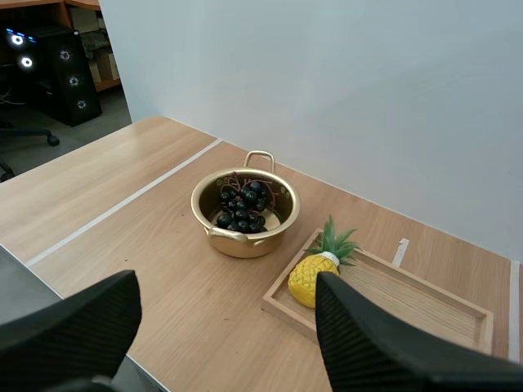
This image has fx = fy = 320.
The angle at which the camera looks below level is 40°.
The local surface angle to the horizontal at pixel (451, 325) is 1°.
